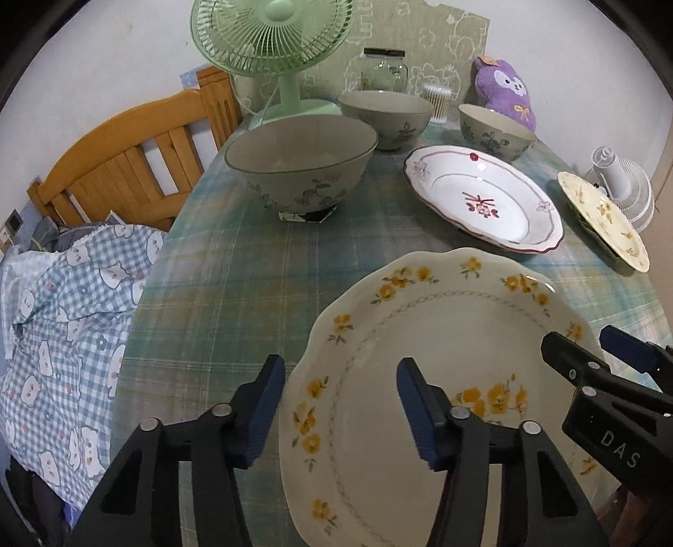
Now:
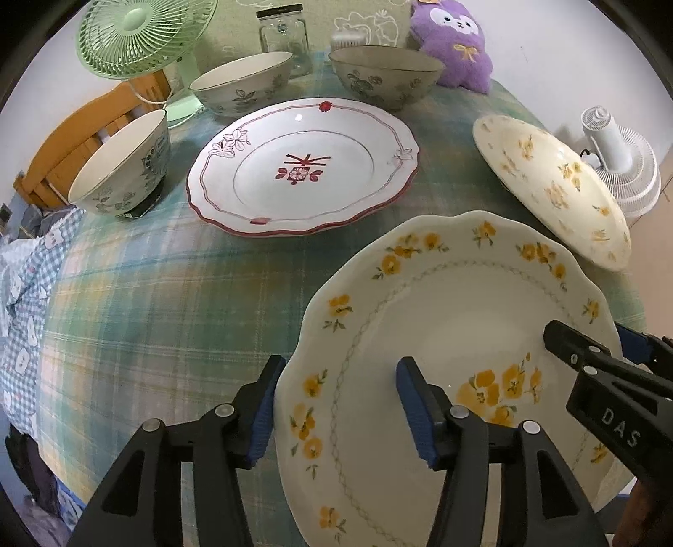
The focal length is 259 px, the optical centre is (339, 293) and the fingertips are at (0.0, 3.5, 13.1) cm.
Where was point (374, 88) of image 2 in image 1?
[501, 148]
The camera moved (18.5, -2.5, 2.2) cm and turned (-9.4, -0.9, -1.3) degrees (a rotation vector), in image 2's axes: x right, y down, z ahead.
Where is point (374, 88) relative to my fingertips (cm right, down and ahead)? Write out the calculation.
In image 1: (501, 148)
Lens distortion: too large to triangulate
Depth by eye: about 19.0 cm
Right of the camera: about 3.4 cm
Down from the camera: about -19.8 cm
Offset = (right, down, depth) - fingertips = (3.4, -19.8, 19.0) - (0.0, 3.5, 13.1) = (3.4, -23.3, 5.9) cm
If I closed now, would that point be between the fingertips? no
